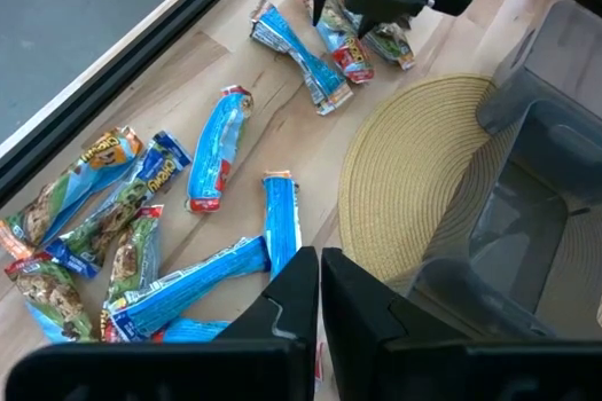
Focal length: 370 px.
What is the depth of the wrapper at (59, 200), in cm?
27.6
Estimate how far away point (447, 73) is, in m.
0.432
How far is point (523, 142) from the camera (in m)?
0.380
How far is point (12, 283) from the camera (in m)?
0.286
